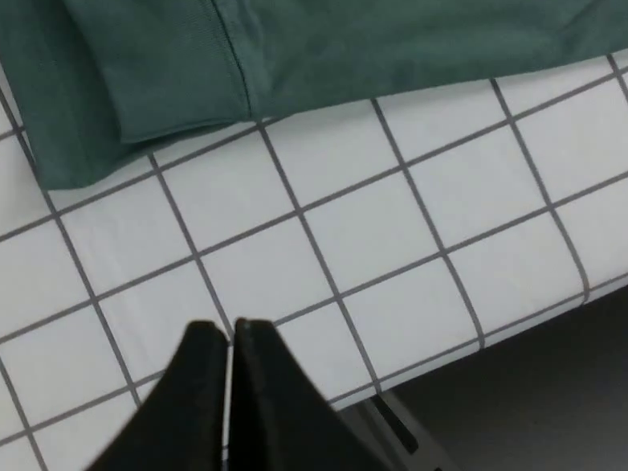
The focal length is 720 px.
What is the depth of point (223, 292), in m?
0.314
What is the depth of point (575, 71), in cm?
31.6
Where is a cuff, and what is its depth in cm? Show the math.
Position in the image: (155, 54)
Edges: (93, 54), (213, 1)
Size in the image = √((213 - 93)² + (54 - 1)²) = 131 px
Actual size ≈ 5.5 cm
Distance from the camera = focal length · actual size / size in the image = 720 · 5.5 / 131 = 30.2 cm
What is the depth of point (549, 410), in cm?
33.0
